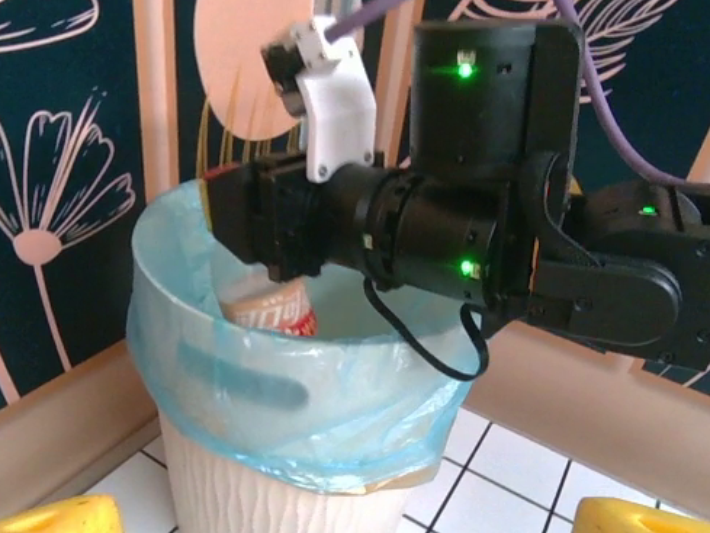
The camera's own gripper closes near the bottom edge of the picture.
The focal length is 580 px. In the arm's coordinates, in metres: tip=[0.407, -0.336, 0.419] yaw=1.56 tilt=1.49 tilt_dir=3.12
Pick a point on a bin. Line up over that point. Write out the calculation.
Bin: at (301, 439)
Where the gripper would land: below the picture
Offset right in the picture ≈ -0.004 m
Offset up in the picture ≈ 0.190 m
Picture right, in the arm's axes = (cos(yaw), sin(yaw)) = (cos(1.56), sin(1.56)) = (0.011, 1.000)
Picture up, in the arm's axes = (-sin(yaw), cos(yaw)) = (-1.000, 0.011)
Move = offset right * picture right + offset up * picture up = -0.004 * (0.011, 1.000) + 0.190 * (-1.000, 0.011) = (-0.190, -0.002) m
Goal = tip + move = (0.407, -0.336) + (-0.190, -0.002) = (0.217, -0.338) m
Distance to move = sqrt((-0.190)^2 + (-0.002)^2) = 0.190 m
Lined up to begin with (within 0.02 m)? 0.190 >= 0.02, so no
